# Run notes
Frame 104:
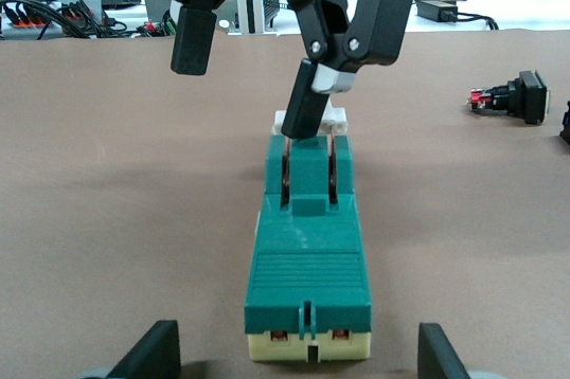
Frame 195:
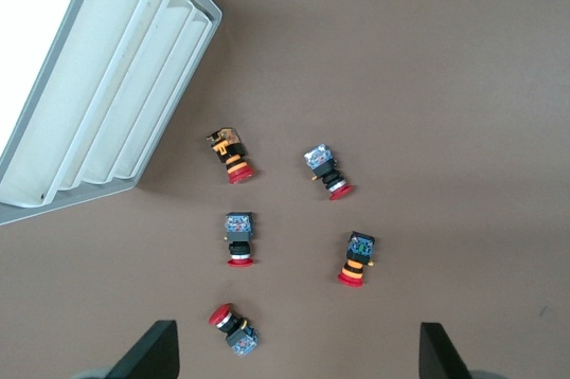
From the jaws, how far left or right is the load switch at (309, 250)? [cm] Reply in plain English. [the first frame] 0.4 cm to the right, roughly.
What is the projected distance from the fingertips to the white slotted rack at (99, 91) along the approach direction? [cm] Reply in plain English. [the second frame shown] 24.1 cm.
